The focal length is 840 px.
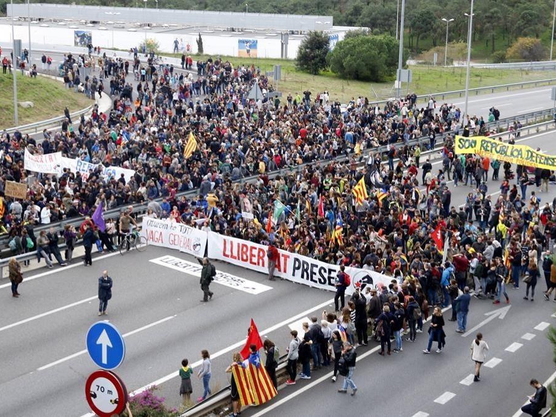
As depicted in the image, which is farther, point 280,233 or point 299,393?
point 280,233

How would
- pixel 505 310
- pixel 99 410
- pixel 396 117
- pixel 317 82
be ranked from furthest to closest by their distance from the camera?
1. pixel 317 82
2. pixel 396 117
3. pixel 505 310
4. pixel 99 410

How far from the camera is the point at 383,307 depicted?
2001 cm

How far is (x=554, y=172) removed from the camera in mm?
38775

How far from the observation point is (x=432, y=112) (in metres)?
48.1

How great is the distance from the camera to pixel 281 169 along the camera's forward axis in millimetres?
35468

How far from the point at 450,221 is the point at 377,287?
6.63 meters

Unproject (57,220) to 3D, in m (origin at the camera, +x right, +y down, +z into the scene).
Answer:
(-7.27, 0.41, 27.62)

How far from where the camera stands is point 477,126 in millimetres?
44469

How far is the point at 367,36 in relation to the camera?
232 ft

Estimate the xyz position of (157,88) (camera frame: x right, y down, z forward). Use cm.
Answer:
(-742, -740, 5180)

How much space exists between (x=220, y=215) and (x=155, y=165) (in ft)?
23.2

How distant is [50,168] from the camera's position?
110 ft

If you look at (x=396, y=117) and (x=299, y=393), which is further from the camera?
(x=396, y=117)

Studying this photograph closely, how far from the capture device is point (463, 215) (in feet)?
94.8

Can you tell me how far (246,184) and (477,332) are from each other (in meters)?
12.3

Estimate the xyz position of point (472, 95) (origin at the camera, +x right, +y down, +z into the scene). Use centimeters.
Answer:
(1570, -914, 6770)

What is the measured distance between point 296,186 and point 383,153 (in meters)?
9.58

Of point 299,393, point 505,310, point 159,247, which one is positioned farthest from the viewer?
point 159,247

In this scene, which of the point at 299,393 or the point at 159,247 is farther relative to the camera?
the point at 159,247

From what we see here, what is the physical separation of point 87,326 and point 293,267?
21.8 feet

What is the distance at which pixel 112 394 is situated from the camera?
1019 centimetres

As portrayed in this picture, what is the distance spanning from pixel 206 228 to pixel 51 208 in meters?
5.17
